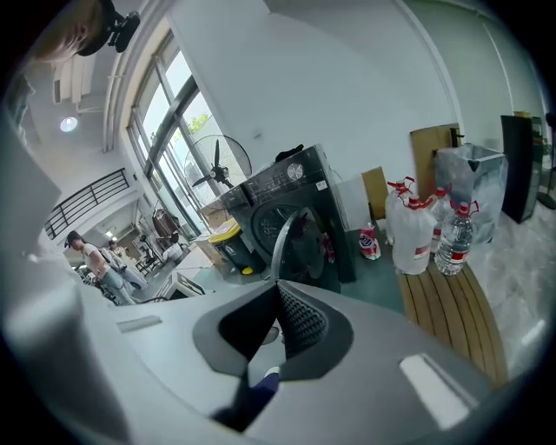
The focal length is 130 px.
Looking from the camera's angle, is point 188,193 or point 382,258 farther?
point 188,193

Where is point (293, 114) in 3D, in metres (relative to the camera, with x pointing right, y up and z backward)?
(0.136, 0.950, -1.014)

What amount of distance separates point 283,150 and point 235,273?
1.47 metres

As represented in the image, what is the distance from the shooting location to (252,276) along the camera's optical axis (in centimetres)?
129.4

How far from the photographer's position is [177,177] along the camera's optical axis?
7.951 ft

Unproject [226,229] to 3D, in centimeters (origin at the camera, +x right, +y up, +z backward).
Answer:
(-48.3, -10.1, -116.9)

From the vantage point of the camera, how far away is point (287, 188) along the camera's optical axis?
573mm

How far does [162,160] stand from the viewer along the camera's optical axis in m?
2.39

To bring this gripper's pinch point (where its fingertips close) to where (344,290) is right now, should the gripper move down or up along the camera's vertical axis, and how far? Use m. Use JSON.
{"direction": "down", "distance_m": 0.431}

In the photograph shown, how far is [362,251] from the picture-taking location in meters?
0.87

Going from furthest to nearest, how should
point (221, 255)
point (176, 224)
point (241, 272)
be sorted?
point (176, 224) → point (221, 255) → point (241, 272)

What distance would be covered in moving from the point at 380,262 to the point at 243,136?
171.6cm

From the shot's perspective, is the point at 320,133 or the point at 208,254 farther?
the point at 208,254

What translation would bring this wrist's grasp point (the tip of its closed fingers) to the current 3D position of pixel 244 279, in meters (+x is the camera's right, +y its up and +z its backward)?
(-0.354, -0.603, -1.198)

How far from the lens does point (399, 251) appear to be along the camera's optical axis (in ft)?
2.17

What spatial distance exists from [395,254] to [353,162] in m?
0.85

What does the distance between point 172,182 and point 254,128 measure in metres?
2.76

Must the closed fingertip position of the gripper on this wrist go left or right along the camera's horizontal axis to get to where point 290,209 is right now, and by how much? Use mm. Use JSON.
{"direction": "right", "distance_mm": 66}

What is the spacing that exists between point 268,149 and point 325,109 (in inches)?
26.24

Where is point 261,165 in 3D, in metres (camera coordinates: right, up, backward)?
(-0.192, 0.584, -1.394)

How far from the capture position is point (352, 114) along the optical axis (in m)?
0.85

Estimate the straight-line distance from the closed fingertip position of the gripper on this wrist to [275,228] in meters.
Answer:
0.63

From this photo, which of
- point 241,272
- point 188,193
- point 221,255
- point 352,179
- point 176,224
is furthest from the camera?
point 176,224

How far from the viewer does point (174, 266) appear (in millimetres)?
2616

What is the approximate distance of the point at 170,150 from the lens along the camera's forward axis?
2.17 meters

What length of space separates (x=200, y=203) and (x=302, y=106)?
264.2cm

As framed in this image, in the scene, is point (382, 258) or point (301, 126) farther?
point (301, 126)
